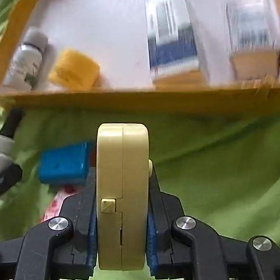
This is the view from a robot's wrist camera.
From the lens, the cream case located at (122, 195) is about 9cm away.
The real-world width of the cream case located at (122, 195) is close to 2cm.
